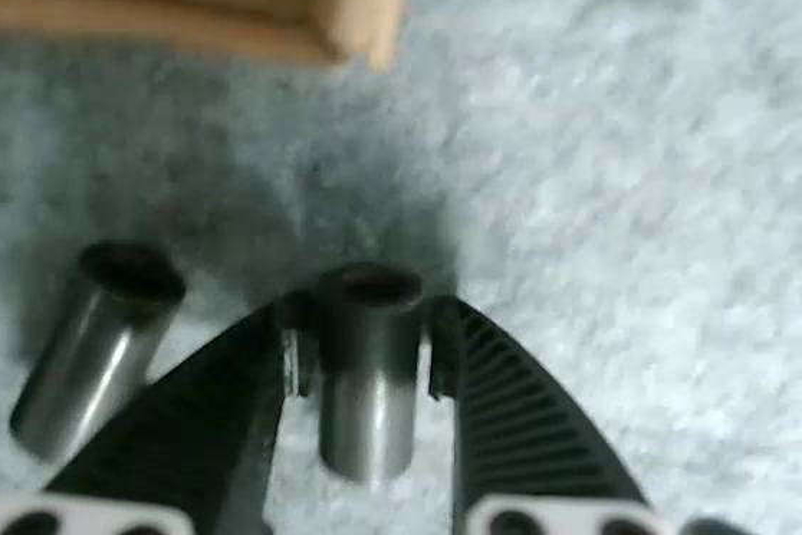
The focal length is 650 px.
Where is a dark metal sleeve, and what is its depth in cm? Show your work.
Position in the image: (127, 289)
Edges: (53, 334), (143, 374)
Size in pixels = sqrt((143 - 53)**2 + (374 - 334)**2) = 98 px
True size ~ 1.5 cm
Depth = focal length * true size / size in pixels = 650 * 1.5 / 98 = 9.9 cm
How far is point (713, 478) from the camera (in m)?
0.133
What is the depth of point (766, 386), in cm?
12.7
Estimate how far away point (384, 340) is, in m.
0.100
